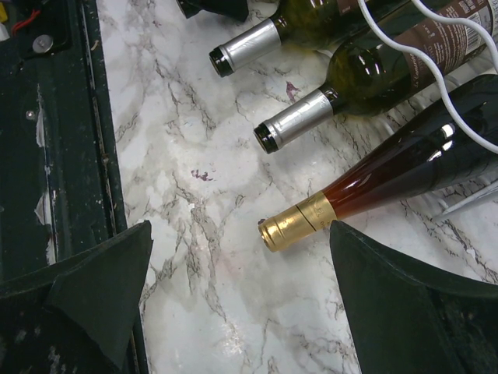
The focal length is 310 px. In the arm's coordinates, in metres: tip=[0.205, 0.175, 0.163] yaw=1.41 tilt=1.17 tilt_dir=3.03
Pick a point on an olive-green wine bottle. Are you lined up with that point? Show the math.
Olive-green wine bottle: pixel (308, 23)
Spot straight below the gripper: (266, 254)
Offset right in the image ≈ 0.052 m
Offset up in the image ≈ 0.207 m
Image right, in the arm's axes = (cos(yaw), sin(yaw)) = (cos(1.41), sin(1.41)) = (0.160, 0.987)
Image up, in the arm's axes = (-sin(yaw), cos(yaw)) = (-0.987, 0.160)
Move = offset right · image right + offset up · image up = 0.052 · (0.160, 0.987) + 0.207 · (-0.987, 0.160) = (-0.196, 0.084) m
New position = tip + move = (0.205, 0.175) + (-0.196, 0.084) = (0.009, 0.259) m
Length of the move = √((-0.196)² + 0.084²) = 0.213 m
Lined up (within 0.02 m)? 0.213 ≥ 0.02, so no
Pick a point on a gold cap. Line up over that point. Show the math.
Gold cap: pixel (313, 213)
Spot straight below the gripper: (266, 254)
Offset right in the image ≈ 0.044 m
Offset up in the image ≈ 0.027 m
Image right, in the arm's axes = (cos(yaw), sin(yaw)) = (cos(1.41), sin(1.41)) = (0.160, 0.987)
Image up, in the arm's axes = (-sin(yaw), cos(yaw)) = (-0.987, 0.160)
Move = offset right · image right + offset up · image up = 0.044 · (0.160, 0.987) + 0.027 · (-0.987, 0.160) = (-0.020, 0.048) m
New position = tip + move = (0.205, 0.175) + (-0.020, 0.048) = (0.185, 0.223) m
Length of the move = √((-0.020)² + 0.048²) = 0.052 m
Lined up before moving (within 0.02 m)? 0.052 ≥ 0.02, so no
